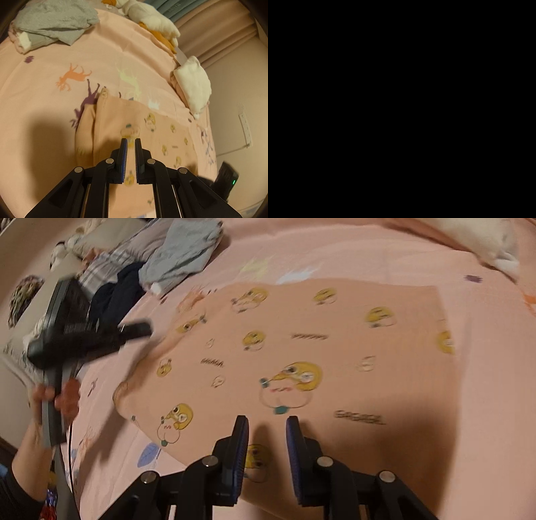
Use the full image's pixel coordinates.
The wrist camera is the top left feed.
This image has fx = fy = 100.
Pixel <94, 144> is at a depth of 14.3 centimetres.
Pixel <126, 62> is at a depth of 30.9 centimetres.
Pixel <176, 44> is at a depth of 48.2 centimetres.
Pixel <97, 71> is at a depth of 21.6 centimetres.
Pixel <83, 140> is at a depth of 14.0 centimetres.
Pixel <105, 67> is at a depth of 24.0 centimetres.
